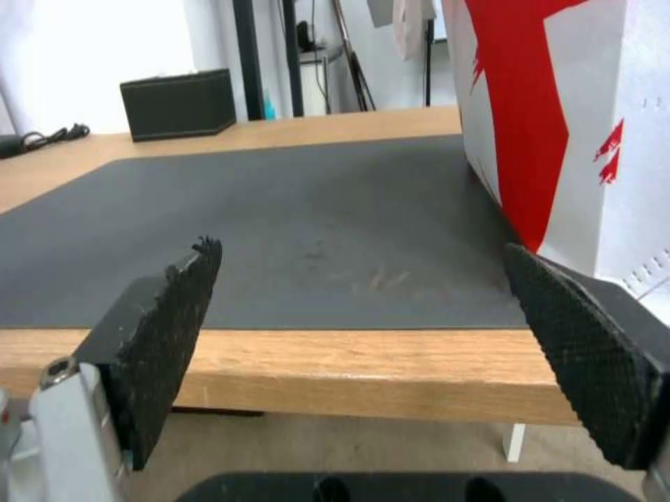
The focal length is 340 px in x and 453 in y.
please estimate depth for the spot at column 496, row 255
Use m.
0.279 metres
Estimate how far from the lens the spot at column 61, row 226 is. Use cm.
39.7 centimetres
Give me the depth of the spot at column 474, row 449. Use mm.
1016 millimetres
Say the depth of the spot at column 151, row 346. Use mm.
84 millimetres
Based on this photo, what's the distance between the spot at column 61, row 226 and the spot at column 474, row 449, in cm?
107.1 centimetres
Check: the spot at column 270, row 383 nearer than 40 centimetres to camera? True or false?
True
